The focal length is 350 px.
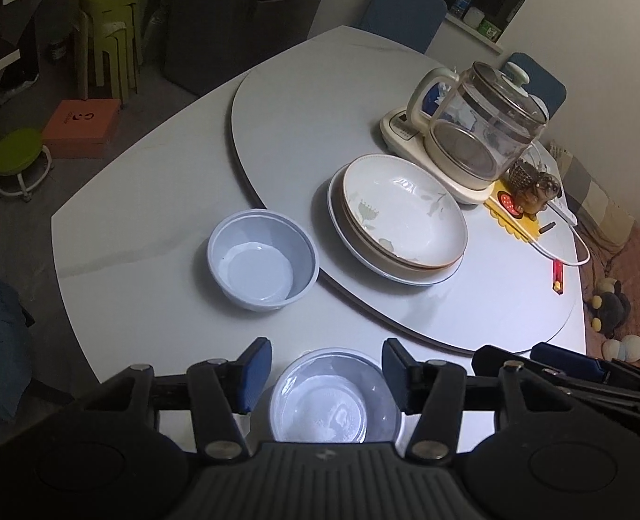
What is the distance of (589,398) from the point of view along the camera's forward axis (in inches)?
4.30

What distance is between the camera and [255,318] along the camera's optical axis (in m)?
0.376

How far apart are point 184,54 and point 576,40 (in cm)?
203.1

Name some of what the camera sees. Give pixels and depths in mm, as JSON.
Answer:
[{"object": "round turntable", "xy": [309, 110], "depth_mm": 586}, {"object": "single plastic bowl", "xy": [262, 260], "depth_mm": 418}]

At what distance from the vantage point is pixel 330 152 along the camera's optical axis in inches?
21.08

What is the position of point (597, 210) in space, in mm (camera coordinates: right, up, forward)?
(1496, 276, 1450)

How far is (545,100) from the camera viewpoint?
4.530 feet

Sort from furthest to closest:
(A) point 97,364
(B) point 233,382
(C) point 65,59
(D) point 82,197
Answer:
(C) point 65,59 > (D) point 82,197 > (A) point 97,364 > (B) point 233,382

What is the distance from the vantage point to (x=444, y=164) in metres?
0.538

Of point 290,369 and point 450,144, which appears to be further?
point 450,144

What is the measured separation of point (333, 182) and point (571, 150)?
1.812m

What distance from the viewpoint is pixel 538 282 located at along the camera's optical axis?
0.549 meters

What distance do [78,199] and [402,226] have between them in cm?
43.4

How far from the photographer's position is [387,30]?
144.3 centimetres

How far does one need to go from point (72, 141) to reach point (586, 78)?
2475mm

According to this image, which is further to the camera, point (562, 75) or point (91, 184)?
point (562, 75)

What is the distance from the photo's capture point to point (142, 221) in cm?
39.1

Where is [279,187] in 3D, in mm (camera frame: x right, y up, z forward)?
(-54, 97, 461)
